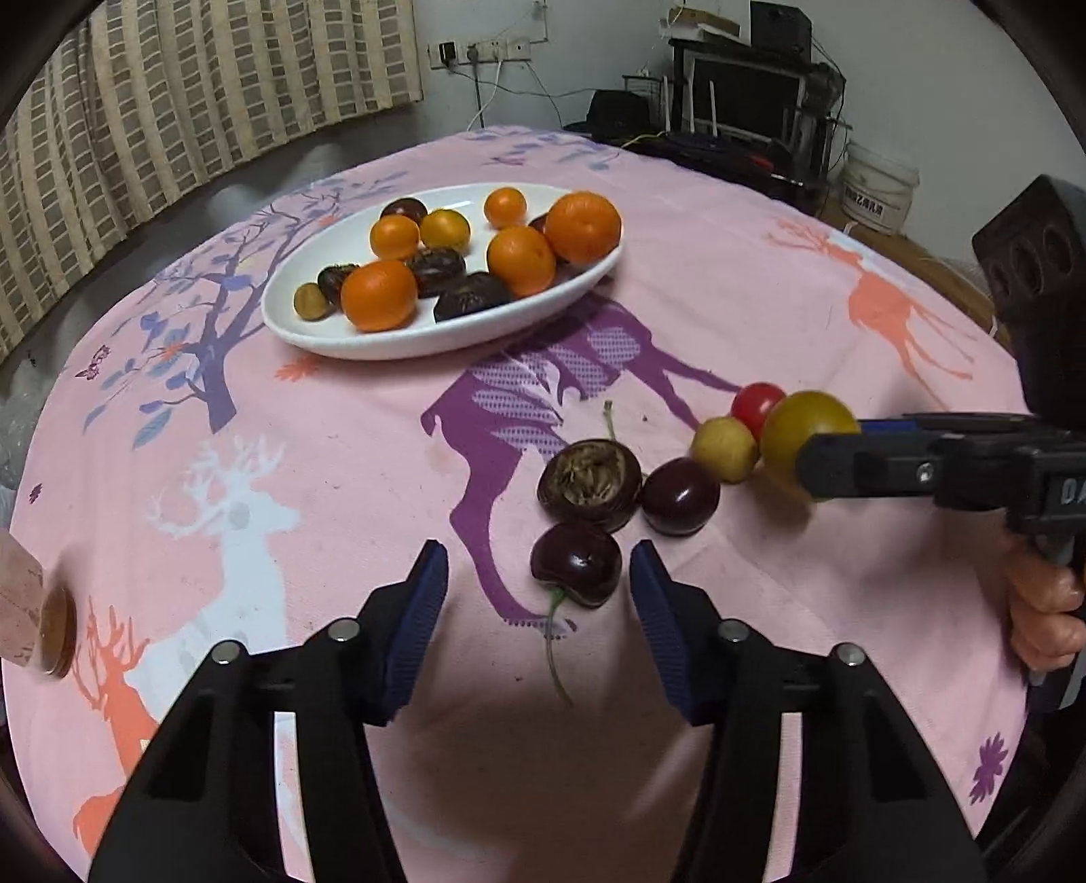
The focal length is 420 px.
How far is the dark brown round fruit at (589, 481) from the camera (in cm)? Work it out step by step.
Actual span ~ 3.5 cm
Opposite edges: (544, 470), (638, 493)
Span in the image = sqrt((638 - 544)**2 + (493 - 470)**2) = 97 px
Distance from the camera = focal length * actual span / span in the image = 420 * 3.5 / 97 = 15.2 cm
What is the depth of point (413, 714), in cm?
11.3
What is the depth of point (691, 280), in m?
0.261
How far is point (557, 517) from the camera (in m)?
0.149
